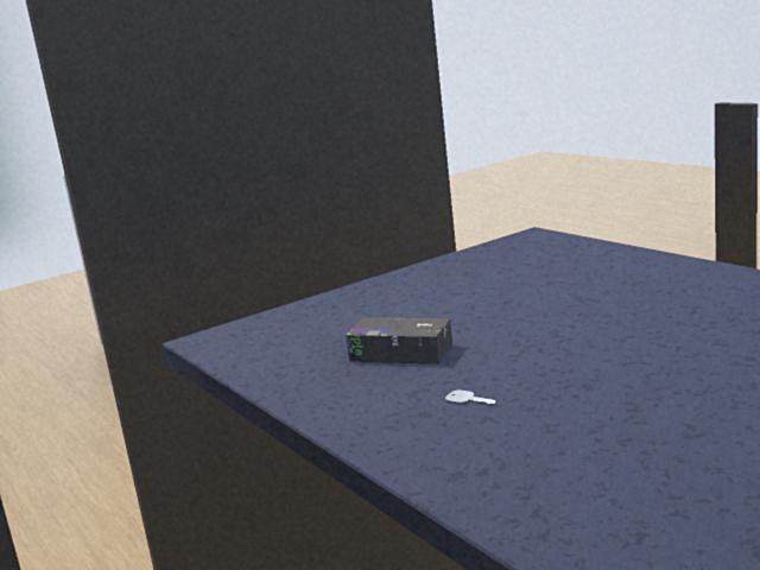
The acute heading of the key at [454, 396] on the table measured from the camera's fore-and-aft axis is 53°.
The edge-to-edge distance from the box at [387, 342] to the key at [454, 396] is 0.081 m.
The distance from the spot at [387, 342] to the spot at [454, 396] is 0.131 m.
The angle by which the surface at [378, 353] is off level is 90°.
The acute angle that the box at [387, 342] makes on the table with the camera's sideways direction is 20°.
